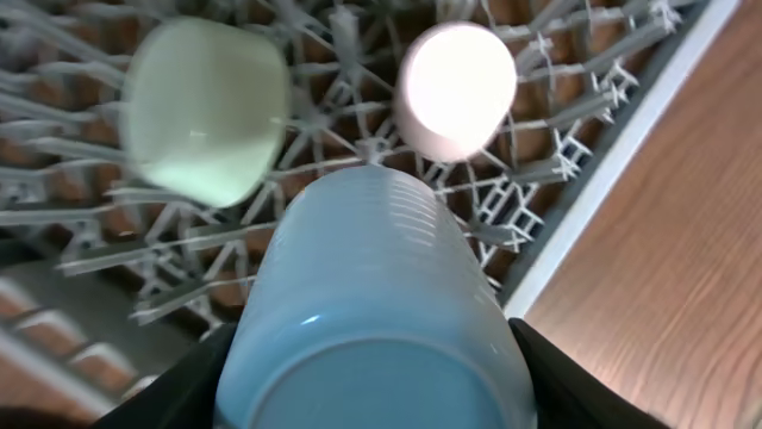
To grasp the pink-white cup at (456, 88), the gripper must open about 61 mm.
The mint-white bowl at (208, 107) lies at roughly 201 mm from the camera.
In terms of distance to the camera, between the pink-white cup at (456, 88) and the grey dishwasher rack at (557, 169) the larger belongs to the grey dishwasher rack.
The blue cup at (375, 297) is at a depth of 68 mm.
